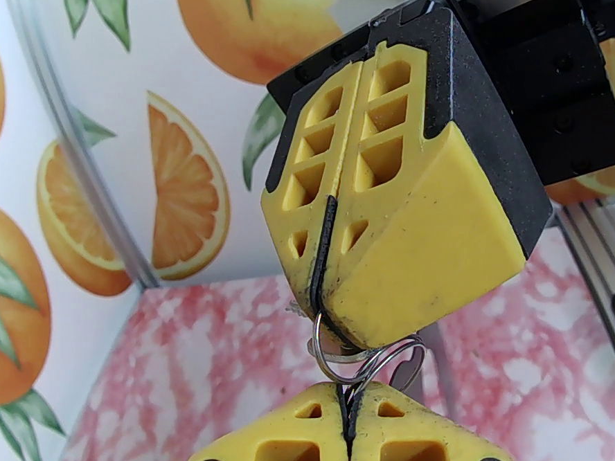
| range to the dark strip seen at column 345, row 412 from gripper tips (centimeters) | 1.6 |
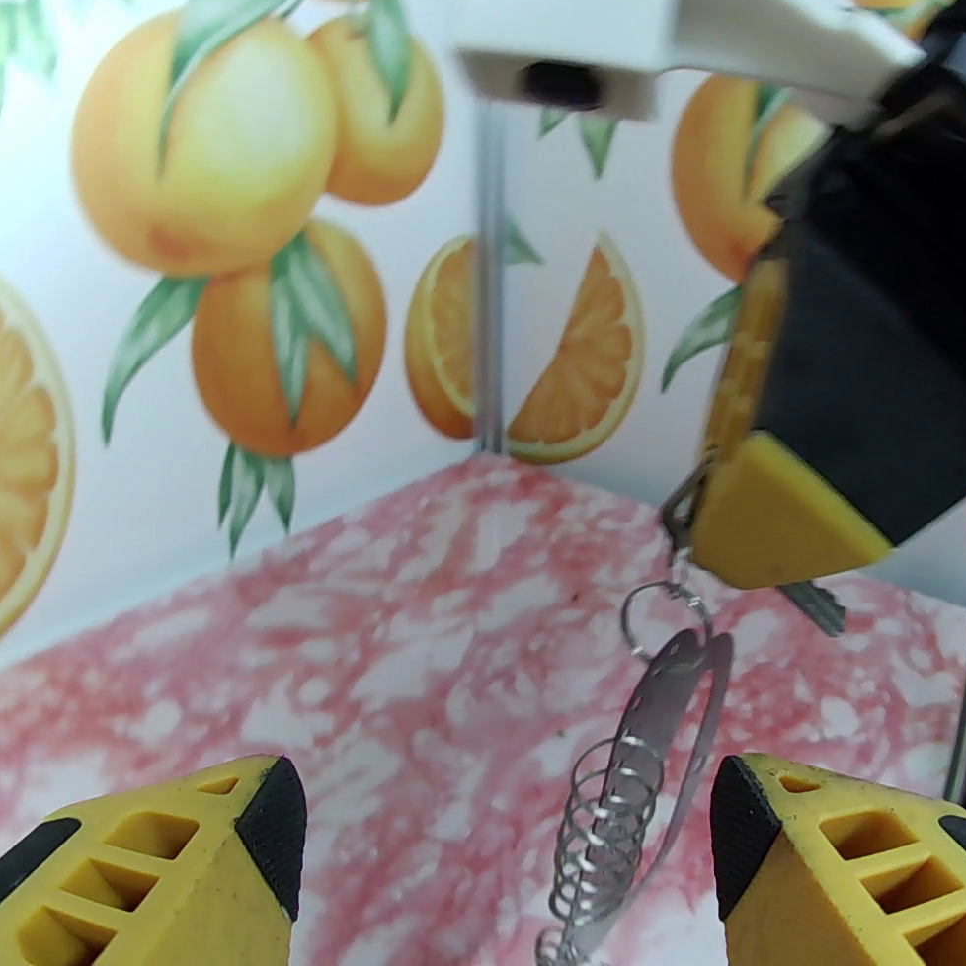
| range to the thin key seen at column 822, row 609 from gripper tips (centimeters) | 8.8 |
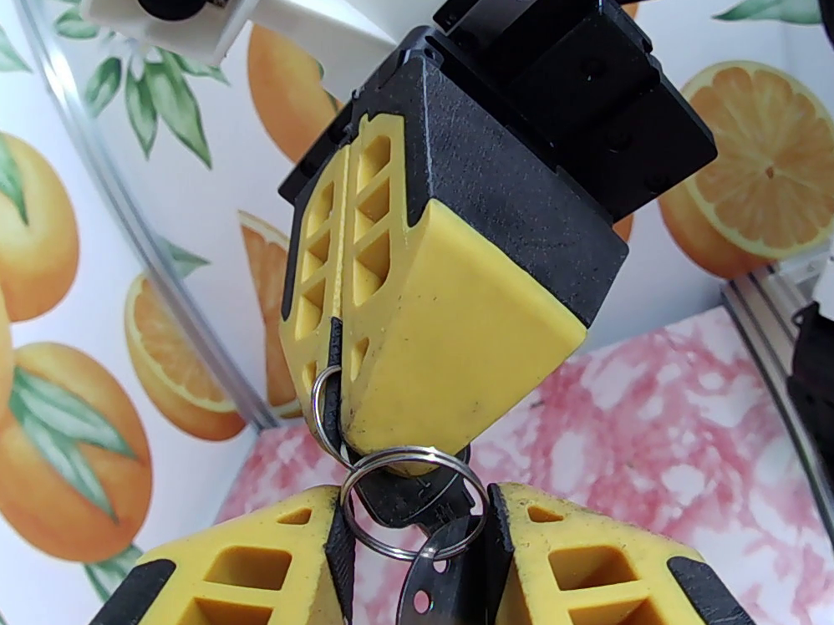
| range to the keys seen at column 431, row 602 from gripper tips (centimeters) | 2.3 |
